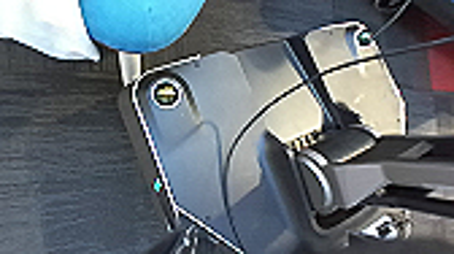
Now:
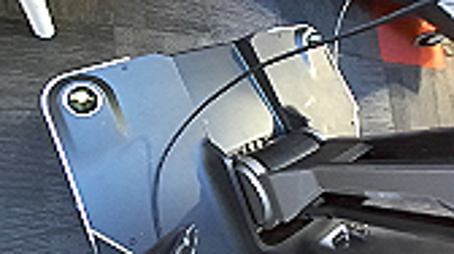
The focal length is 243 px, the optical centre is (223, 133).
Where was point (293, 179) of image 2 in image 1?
[359, 171]
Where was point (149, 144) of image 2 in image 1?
[219, 134]
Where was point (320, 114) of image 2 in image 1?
[368, 111]
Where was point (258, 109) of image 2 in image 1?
[309, 104]
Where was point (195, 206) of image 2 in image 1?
[258, 190]
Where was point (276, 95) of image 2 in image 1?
[328, 91]
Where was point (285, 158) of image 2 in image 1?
[343, 151]
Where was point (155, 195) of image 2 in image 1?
[225, 179]
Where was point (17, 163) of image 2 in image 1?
[91, 146]
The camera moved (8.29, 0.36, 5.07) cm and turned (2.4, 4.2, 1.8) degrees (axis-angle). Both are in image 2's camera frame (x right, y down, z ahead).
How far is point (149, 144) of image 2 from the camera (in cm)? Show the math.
Same point in image 1: (219, 134)
Lens distortion: small
Without the rotation = (219, 134) rotated by (-2.4, -4.2, -1.8) degrees = (201, 145)
Disparity in x = 201 - 149 = 52 px
Pixels from centre = 201 - 223 = -22 px
Depth = (focal length * move right - pixels from centre * move ahead) / disparity = (243 * 8.29 - (-22) * 5.07) / 52 = (2014.47 - (-111.54)) / 52 = 2126.01 / 52 = 40.9 cm
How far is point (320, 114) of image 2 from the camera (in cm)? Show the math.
Same point in image 1: (368, 111)
Lens distortion: small
Without the rotation = (368, 111) rotated by (-2.4, -4.2, -1.8) degrees = (344, 118)
Disparity in x = 344 - 320 = 24 px
Pixels from centre = 344 - 223 = 121 px
Depth = (focal length * move right - pixels from centre * move ahead) / disparity = (243 * 8.29 - 121 * 5.07) / 24 = (2014.47 - 613.47) / 24 = 1401 / 24 = 58.4 cm
